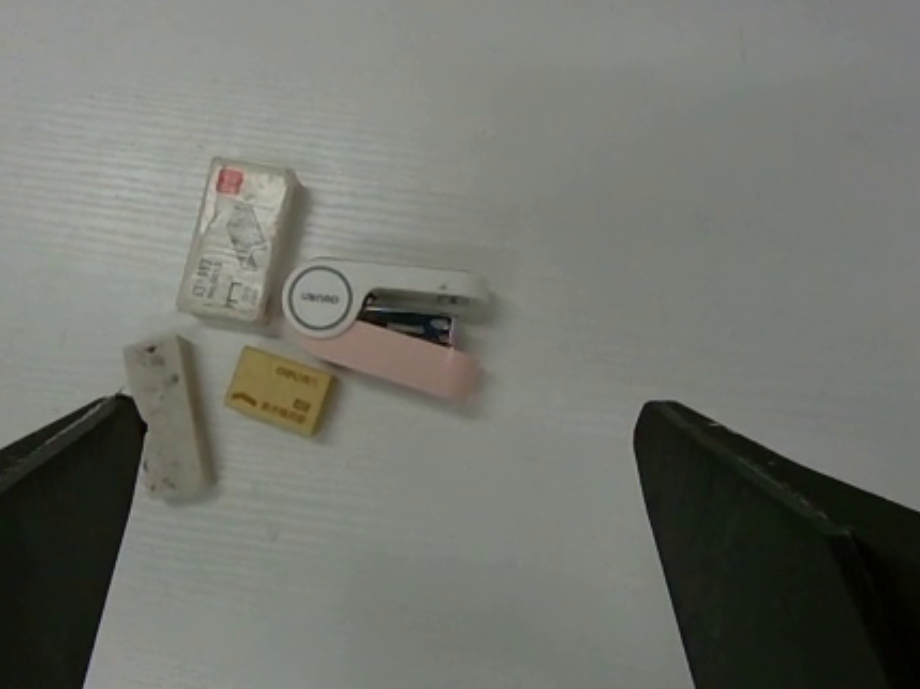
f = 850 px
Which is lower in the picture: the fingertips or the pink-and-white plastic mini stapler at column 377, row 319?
The fingertips
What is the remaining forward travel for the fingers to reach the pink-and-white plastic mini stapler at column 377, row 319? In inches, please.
3.6 inches
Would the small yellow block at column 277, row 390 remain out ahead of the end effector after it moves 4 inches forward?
No
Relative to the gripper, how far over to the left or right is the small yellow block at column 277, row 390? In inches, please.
Left by 1.4 inches
